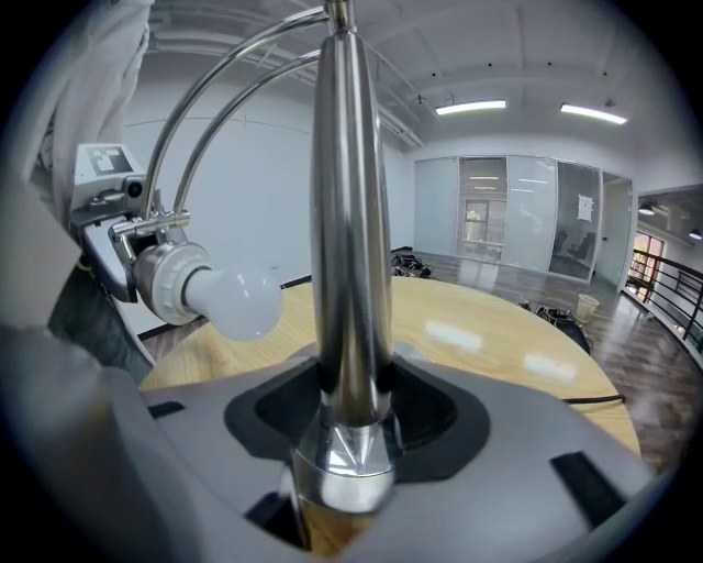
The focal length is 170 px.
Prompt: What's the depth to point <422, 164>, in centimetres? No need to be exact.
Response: 361 centimetres

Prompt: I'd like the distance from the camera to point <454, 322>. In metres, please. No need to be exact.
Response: 0.24 metres

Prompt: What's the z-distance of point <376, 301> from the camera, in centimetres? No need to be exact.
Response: 7 centimetres

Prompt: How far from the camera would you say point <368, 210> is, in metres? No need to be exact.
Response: 0.06 metres

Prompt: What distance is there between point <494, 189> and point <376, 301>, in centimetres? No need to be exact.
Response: 446 centimetres

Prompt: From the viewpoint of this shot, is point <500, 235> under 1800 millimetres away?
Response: no

